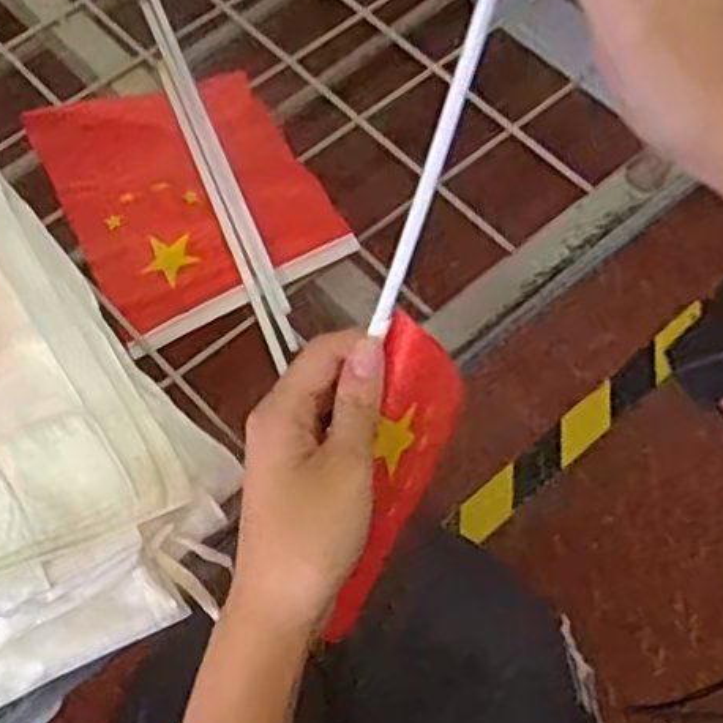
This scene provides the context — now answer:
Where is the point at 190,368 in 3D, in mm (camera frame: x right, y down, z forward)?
(-93, 4, 478)

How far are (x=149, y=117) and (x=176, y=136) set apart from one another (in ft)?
0.075

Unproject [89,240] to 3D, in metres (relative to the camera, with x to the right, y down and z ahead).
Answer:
(-0.156, -0.068, 0.508)

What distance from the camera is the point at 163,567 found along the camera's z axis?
39.1 cm

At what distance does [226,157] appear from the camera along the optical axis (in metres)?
0.543

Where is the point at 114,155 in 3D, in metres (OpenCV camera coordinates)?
(-0.149, -0.121, 0.539)

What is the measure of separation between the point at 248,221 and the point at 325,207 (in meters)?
0.046

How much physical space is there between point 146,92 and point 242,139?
0.240 ft

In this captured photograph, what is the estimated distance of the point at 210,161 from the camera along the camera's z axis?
1.772ft

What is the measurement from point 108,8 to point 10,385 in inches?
13.08

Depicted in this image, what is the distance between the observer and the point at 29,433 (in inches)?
14.69

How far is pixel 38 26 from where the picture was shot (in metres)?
0.604

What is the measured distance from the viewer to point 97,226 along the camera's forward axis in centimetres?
51.3

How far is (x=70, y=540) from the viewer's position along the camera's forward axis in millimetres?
356

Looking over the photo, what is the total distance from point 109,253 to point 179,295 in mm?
49

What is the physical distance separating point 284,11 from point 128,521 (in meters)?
0.415

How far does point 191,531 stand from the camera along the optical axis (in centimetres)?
40.6

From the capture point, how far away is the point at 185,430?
442 millimetres
